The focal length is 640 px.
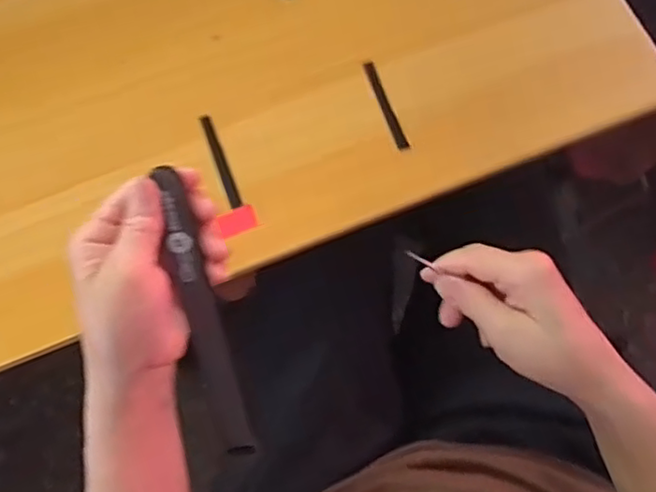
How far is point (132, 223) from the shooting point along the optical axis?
14.24 inches

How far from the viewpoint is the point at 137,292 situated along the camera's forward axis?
1.181 feet

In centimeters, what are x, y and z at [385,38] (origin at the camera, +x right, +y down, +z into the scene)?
(5.1, -18.5, 57.1)

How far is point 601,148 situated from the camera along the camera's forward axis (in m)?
1.16

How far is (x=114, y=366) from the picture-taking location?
363 mm

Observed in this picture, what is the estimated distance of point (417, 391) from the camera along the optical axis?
57.3 centimetres

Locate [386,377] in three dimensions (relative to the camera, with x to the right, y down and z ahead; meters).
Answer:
(0.053, 0.118, 0.575)

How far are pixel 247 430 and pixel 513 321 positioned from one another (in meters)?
0.18

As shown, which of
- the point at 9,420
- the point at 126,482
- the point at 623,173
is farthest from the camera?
the point at 623,173

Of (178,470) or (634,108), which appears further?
(634,108)

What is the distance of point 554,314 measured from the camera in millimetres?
393

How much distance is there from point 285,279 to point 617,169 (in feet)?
2.75

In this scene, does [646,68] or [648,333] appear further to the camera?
[648,333]

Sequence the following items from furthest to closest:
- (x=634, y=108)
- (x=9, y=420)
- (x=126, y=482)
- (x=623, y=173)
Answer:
(x=623, y=173) → (x=9, y=420) → (x=634, y=108) → (x=126, y=482)

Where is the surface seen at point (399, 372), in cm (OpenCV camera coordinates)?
(6.4, 11.5, 57.9)

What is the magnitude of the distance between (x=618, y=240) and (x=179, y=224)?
84.6cm

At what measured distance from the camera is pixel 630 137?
3.774 ft

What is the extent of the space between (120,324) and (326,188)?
243 millimetres

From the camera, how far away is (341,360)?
563 millimetres

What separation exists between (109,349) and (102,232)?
0.07 meters

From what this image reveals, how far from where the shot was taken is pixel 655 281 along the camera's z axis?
1.02m

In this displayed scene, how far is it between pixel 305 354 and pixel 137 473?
0.20m

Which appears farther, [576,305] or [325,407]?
[325,407]
